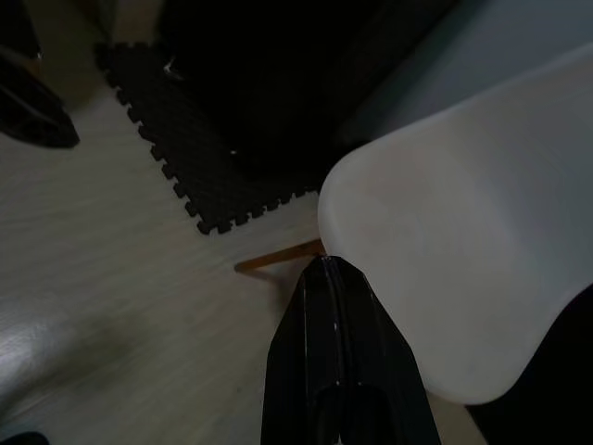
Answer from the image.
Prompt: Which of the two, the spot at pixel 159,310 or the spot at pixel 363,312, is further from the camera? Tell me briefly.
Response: Looks like the spot at pixel 159,310.

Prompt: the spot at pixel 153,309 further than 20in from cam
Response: yes

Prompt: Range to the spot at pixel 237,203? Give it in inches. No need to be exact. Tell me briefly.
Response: 36in.

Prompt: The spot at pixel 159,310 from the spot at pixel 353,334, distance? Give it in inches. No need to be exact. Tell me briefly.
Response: Roughly 30in.

